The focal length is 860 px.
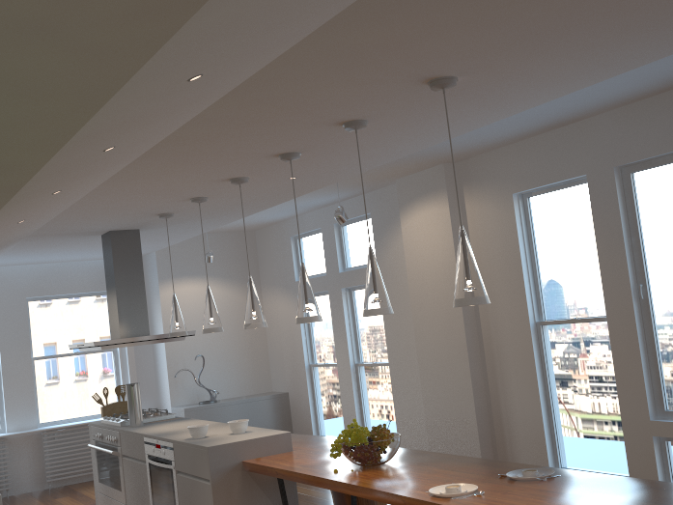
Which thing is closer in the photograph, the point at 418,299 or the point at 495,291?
the point at 495,291

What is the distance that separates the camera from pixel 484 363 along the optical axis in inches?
278

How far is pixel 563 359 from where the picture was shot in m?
6.42

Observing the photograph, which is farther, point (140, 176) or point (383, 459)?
point (140, 176)

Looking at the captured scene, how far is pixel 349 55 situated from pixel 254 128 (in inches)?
43.9

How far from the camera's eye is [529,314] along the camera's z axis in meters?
6.59

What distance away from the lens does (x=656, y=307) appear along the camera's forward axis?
5694mm

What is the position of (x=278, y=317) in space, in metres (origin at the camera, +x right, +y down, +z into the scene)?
(-0.69, 0.77, 10.14)

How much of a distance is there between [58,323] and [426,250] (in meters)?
4.77

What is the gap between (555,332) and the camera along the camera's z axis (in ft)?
21.2

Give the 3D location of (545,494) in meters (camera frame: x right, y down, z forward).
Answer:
(0.88, 1.03, 3.70)

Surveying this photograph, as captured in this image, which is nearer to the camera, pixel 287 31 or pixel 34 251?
pixel 287 31

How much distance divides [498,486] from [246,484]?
2.03m

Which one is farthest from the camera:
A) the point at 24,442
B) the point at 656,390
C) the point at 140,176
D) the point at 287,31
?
the point at 24,442

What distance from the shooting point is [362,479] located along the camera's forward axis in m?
4.45

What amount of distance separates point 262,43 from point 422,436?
5723mm

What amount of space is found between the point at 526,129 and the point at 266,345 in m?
5.23

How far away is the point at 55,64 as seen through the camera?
6.97 feet

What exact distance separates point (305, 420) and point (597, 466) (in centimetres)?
416

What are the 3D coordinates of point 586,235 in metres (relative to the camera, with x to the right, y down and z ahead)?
(1.78, -0.12, 6.20)

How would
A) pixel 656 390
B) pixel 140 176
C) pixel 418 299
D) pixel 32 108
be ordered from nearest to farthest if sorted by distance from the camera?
pixel 32 108 < pixel 140 176 < pixel 656 390 < pixel 418 299

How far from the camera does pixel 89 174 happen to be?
14.2 feet

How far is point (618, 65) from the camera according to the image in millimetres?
3898
